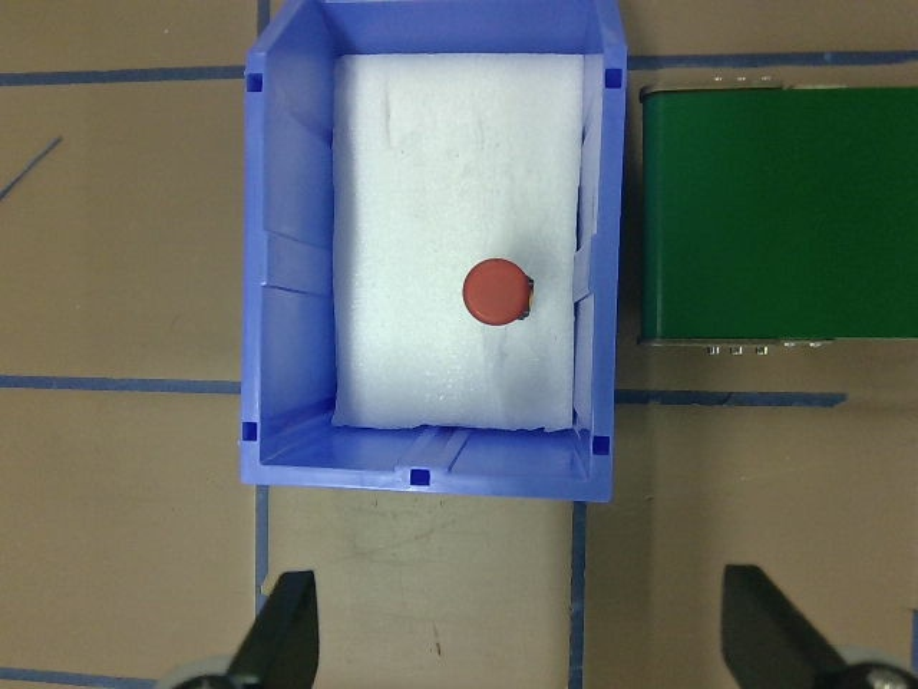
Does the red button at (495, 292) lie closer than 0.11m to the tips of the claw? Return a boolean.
False
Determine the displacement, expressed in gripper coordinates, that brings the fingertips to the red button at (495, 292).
0.004m right / 0.064m up / 0.225m forward
